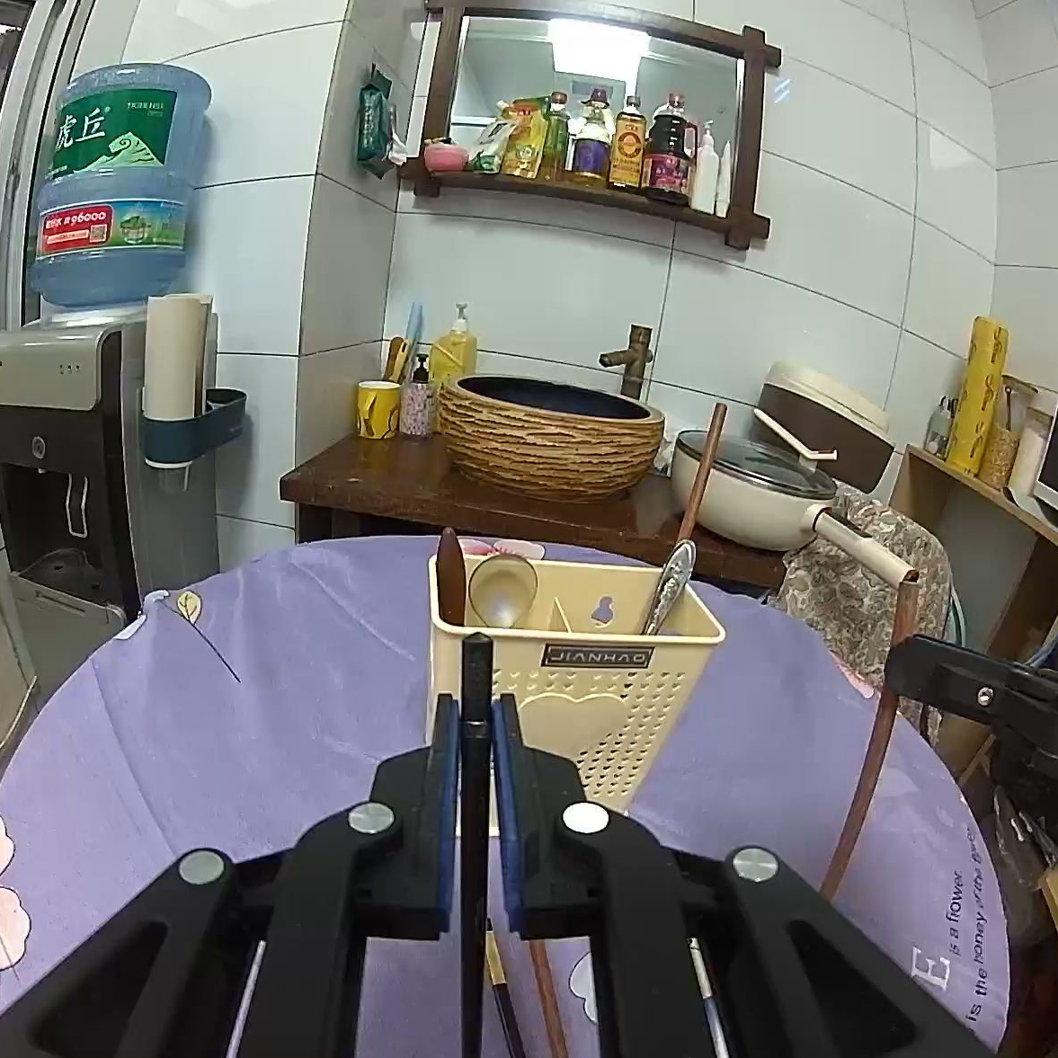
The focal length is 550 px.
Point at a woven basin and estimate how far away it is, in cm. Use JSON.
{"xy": [555, 441], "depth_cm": 75.2}
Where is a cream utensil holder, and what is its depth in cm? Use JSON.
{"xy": [600, 693], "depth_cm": 25.4}
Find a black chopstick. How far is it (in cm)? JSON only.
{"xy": [505, 998], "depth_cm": 20.8}
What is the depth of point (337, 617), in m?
0.48
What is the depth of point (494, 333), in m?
1.10
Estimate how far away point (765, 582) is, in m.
0.75
